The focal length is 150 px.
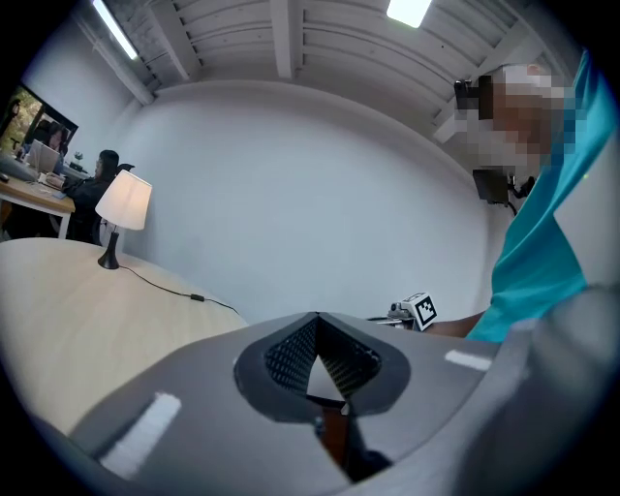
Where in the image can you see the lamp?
(125, 199)

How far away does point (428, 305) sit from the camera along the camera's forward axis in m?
0.278
